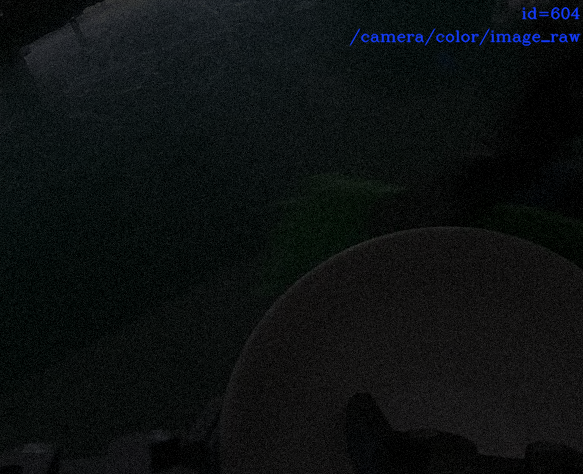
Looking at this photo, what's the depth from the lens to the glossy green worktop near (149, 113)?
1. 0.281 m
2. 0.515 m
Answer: 1
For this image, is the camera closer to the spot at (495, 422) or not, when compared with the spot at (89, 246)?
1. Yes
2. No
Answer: 1
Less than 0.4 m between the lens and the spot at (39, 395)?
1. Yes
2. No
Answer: 1
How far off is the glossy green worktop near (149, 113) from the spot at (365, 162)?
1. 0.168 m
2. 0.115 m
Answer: 2
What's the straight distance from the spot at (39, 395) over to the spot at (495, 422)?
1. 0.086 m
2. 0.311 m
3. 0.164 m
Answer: 3
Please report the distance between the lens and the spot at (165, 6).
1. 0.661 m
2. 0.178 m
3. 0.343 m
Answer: 3
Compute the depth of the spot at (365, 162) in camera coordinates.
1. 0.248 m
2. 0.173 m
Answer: 1
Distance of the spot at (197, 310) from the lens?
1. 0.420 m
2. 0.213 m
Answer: 2
